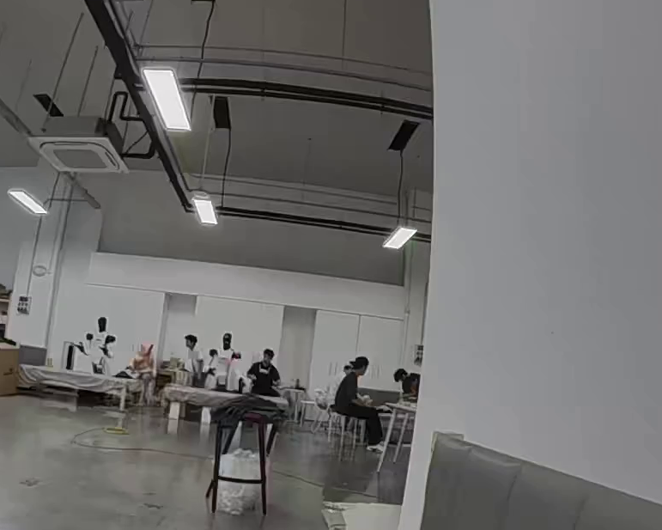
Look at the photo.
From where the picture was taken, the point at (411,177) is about 33 feet away.
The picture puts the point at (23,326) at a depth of 27 feet.
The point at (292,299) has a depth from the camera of 30 feet.
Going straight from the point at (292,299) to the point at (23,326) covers 18 feet.
